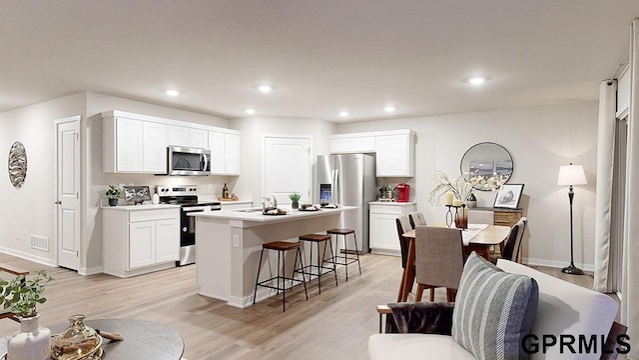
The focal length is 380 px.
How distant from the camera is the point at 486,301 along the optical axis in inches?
62.5

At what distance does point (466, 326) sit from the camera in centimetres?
169

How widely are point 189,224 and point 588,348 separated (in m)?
5.17

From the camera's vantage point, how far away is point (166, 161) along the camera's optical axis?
5.68 meters

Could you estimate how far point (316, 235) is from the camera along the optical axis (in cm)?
457

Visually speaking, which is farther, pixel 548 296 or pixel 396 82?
pixel 396 82

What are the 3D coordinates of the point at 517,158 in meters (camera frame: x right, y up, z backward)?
(3.06, 0.33, -5.90)

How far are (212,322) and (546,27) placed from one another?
362cm

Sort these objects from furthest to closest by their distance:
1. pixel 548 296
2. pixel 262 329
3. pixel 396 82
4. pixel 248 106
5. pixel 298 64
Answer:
pixel 248 106
pixel 396 82
pixel 298 64
pixel 262 329
pixel 548 296

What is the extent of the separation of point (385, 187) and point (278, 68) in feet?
12.2

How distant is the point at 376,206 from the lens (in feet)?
21.7

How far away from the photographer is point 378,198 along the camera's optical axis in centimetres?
698

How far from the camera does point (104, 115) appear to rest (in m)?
5.12

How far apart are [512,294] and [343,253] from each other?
5.27 metres

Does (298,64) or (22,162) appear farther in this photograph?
(22,162)

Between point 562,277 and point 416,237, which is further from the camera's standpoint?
point 562,277

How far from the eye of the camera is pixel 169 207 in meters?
5.34

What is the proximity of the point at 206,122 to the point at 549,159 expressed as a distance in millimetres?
5549

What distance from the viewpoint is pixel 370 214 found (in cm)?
668

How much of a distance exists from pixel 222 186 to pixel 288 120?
1.72 metres

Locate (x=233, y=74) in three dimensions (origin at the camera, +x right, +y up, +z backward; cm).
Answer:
(-94, 114, -415)

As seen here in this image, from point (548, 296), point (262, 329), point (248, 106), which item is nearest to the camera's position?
point (548, 296)

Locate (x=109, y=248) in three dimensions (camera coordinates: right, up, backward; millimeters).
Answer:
(-2797, -910, -5086)
